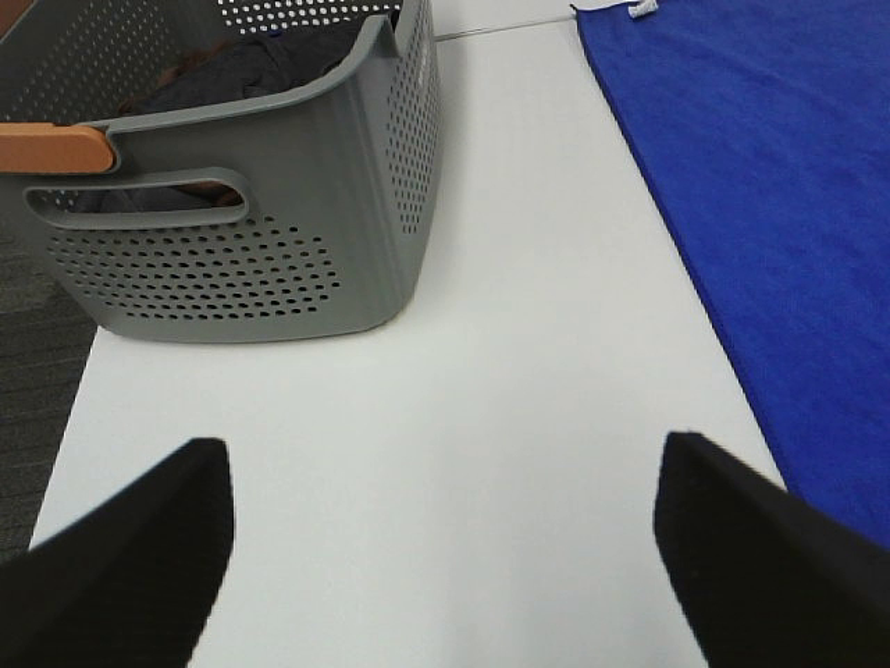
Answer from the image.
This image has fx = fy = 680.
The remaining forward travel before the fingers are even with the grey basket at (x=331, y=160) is 25.0 cm.
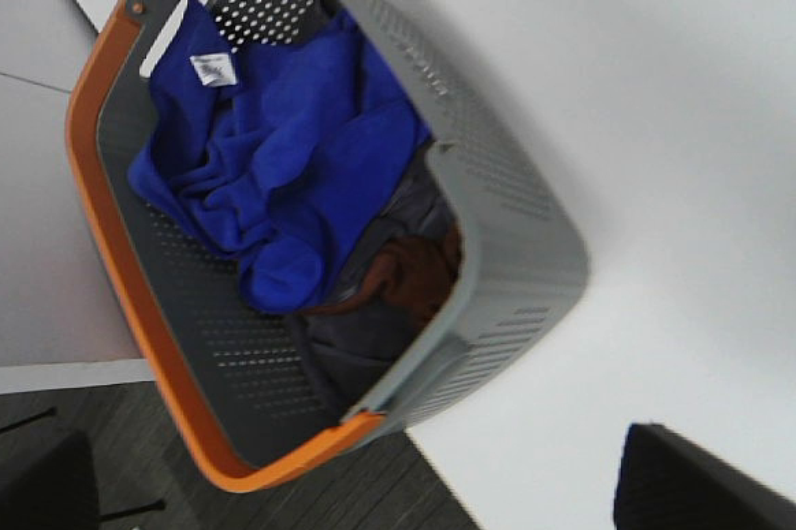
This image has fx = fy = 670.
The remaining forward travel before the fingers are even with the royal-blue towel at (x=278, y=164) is 44.5 cm.
